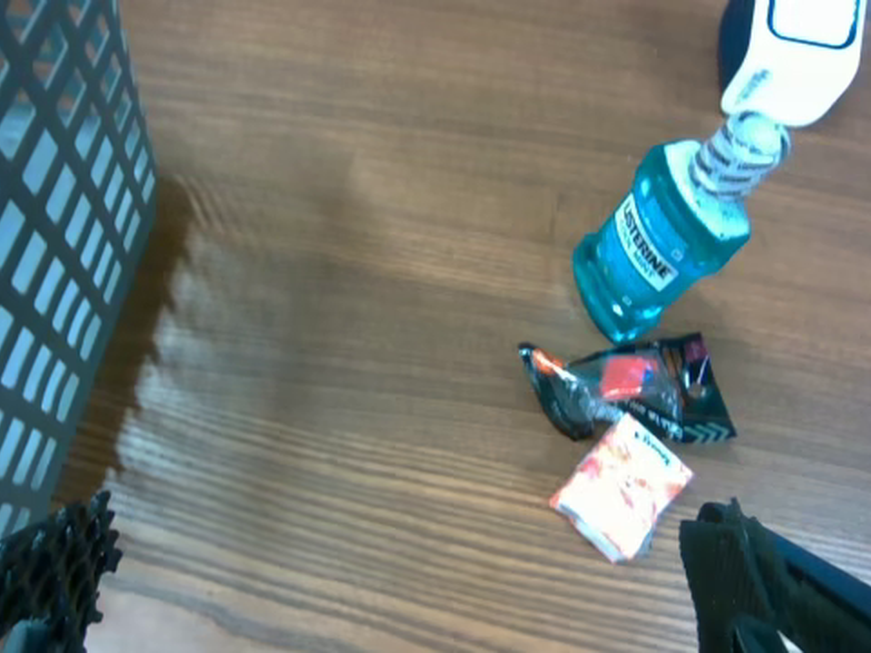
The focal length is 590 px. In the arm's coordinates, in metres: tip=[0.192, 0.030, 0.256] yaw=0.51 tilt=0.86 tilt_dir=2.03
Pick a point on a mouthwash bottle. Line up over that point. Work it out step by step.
Mouthwash bottle: pixel (675, 229)
Going straight down, the gripper lands at: (362, 567)
Error right in the picture ≈ 0.161 m
Error up in the picture ≈ 0.169 m
Picture right, in the arm's axes = (cos(yaw), sin(yaw)) = (cos(0.51), sin(0.51)) = (0.873, 0.488)
Picture up, in the arm's axes = (-sin(yaw), cos(yaw)) = (-0.488, 0.873)
Move = error right · picture right + error up · picture up = 0.161 · (0.873, 0.488) + 0.169 · (-0.488, 0.873) = (0.058, 0.226) m
New position = tip + move = (0.192, 0.030) + (0.058, 0.226) = (0.250, 0.256) m
Distance to move = √(0.058² + 0.226²) = 0.233 m
Already lined up (within 0.02 m)? 0.233 ≥ 0.02, so no
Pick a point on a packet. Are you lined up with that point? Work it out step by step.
Packet: pixel (646, 380)
Going straight down, the gripper lands at: (362, 567)
Error right in the picture ≈ 0.180 m
Error up in the picture ≈ 0.115 m
Picture right, in the arm's axes = (cos(yaw), sin(yaw)) = (cos(0.51), sin(0.51)) = (0.873, 0.488)
Picture up, in the arm's axes = (-sin(yaw), cos(yaw)) = (-0.488, 0.873)
Move = error right · picture right + error up · picture up = 0.180 · (0.873, 0.488) + 0.115 · (-0.488, 0.873) = (0.101, 0.188) m
New position = tip + move = (0.192, 0.030) + (0.101, 0.188) = (0.293, 0.218) m
Distance to move = √(0.101² + 0.188²) = 0.213 m
Lined up (within 0.02 m)? 0.213 ≥ 0.02, so no
